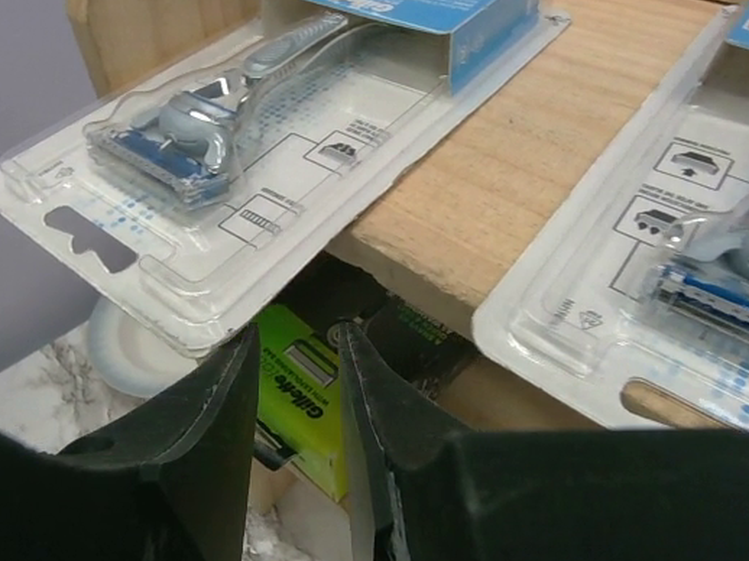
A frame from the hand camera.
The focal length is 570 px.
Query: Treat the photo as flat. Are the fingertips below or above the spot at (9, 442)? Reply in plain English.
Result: In the photo, the fingertips are above the spot at (9, 442).
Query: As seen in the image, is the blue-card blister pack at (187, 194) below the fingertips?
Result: No.
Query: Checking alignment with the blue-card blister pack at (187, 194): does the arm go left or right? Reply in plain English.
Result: The answer is left.
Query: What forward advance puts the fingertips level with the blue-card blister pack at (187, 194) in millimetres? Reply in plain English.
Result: About 28 millimeters, forward only.
